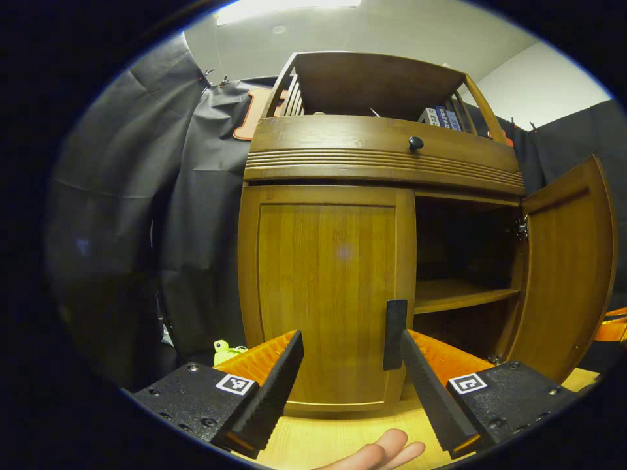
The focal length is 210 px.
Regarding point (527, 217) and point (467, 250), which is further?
point (467, 250)

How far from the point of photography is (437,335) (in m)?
0.582

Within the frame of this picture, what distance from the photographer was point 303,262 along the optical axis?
28.2 cm

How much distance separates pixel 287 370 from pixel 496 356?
540 millimetres

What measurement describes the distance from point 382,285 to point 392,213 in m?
0.116

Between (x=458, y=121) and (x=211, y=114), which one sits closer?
(x=458, y=121)

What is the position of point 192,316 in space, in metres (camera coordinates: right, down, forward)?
(-0.414, 0.294, 0.560)

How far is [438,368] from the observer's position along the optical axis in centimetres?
7.4

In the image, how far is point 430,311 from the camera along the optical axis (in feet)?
0.886

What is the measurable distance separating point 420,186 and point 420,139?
92 mm

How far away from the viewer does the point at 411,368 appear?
9.7cm

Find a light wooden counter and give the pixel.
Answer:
(333,444)

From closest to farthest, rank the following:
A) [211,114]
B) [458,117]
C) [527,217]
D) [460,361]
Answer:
[460,361] → [527,217] → [458,117] → [211,114]

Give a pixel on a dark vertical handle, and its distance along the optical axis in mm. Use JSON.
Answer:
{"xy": [396, 334], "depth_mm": 245}

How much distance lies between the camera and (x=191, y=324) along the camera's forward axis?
55.2cm

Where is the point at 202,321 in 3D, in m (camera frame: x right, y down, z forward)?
(-0.392, 0.322, 0.582)

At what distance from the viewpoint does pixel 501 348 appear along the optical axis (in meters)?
0.264

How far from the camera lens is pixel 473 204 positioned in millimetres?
311

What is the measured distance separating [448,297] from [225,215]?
2.159 ft

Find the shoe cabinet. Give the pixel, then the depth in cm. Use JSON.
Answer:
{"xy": [378, 163], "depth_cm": 28.3}
